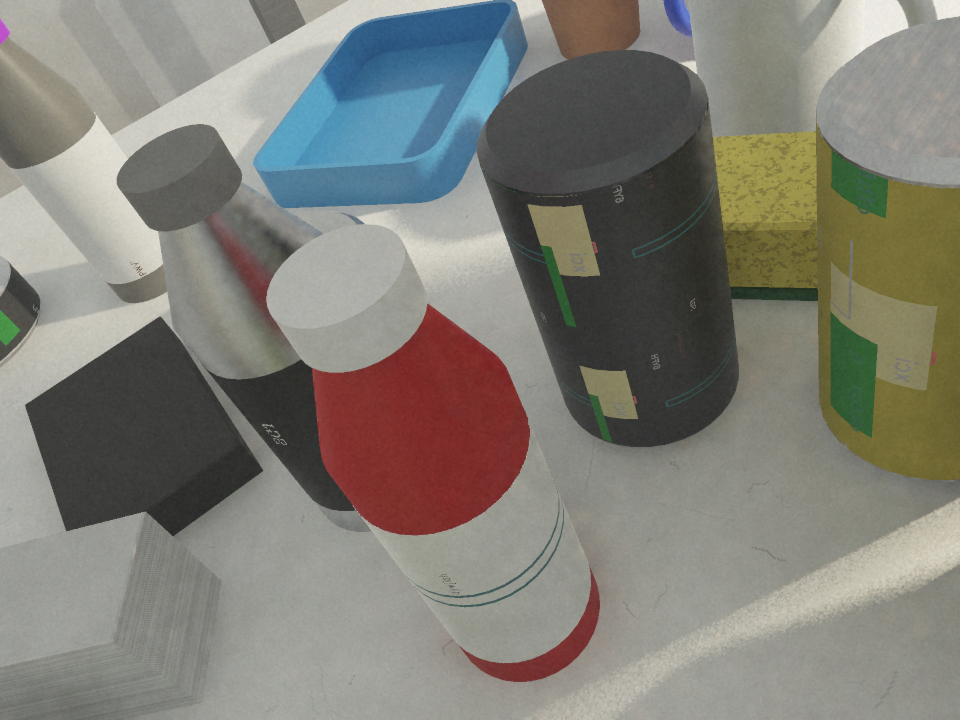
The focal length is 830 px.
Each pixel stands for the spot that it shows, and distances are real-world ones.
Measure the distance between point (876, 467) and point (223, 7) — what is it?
84.06 inches

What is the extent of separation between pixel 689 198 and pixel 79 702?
252 millimetres

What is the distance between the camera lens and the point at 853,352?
0.235 metres

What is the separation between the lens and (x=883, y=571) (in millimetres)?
245

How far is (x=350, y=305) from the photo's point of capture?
0.158 metres

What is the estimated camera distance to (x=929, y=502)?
25.5cm

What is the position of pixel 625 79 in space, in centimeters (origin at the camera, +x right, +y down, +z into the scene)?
(4.1, -8.0, 23.6)

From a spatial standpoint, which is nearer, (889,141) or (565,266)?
(889,141)

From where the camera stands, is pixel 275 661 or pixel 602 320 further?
pixel 275 661

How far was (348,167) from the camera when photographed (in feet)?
1.448

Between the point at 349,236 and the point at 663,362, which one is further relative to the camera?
the point at 663,362

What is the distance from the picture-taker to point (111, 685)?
0.882 feet

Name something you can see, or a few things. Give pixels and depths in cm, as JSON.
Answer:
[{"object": "can", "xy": [619, 240], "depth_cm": 22.6}, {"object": "tray", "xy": [395, 109], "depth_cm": 51.6}]

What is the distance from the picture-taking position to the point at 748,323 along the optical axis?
323mm

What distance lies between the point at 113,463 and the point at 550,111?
23.6 centimetres

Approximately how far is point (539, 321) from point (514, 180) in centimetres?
6.3

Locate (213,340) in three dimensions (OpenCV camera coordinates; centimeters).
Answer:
(-7.6, -0.6, 23.8)

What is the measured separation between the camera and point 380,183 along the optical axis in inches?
17.44
